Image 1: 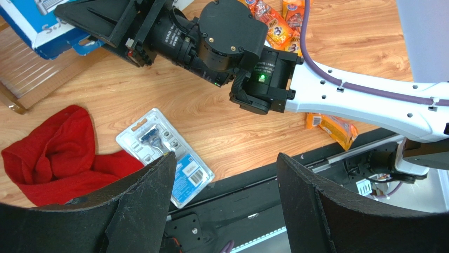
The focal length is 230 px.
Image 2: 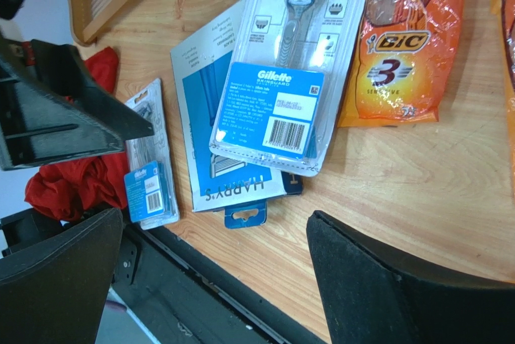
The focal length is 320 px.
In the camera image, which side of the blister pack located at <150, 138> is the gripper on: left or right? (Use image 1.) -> Right
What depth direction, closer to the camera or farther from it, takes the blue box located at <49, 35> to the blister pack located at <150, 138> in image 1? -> Farther
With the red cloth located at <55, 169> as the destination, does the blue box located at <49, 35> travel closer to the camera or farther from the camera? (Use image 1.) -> Farther
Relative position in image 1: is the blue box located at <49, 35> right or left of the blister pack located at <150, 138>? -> Left
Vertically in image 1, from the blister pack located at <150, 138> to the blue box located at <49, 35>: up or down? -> Up
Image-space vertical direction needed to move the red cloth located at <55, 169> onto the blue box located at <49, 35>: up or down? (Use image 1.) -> Up
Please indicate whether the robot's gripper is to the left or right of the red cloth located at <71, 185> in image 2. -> Right
